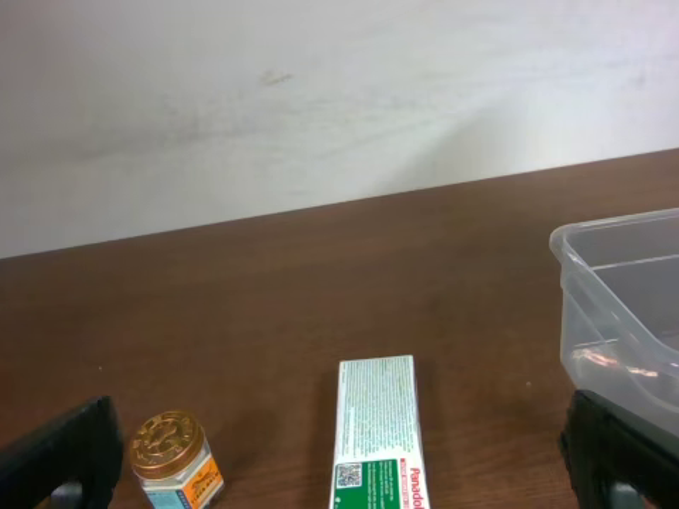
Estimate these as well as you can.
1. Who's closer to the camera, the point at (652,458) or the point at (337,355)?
point at (652,458)
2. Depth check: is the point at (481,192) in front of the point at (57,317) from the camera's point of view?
No
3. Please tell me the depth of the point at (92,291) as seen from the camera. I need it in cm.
51.9
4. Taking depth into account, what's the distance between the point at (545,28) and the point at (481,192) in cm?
20.6
